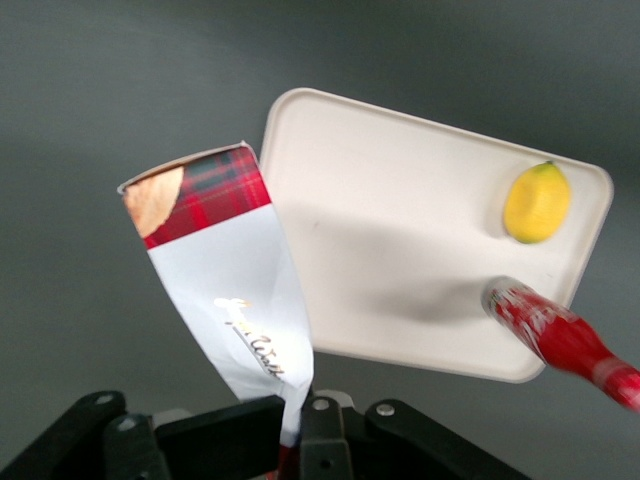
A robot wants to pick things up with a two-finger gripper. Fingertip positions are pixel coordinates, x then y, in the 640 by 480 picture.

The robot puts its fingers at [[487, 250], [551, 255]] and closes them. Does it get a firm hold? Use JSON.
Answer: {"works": false, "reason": "misses"}

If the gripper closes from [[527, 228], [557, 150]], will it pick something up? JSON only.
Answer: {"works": false, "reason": "finger_hits_object"}

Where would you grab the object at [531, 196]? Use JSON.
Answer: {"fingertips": [[503, 174], [573, 185]]}

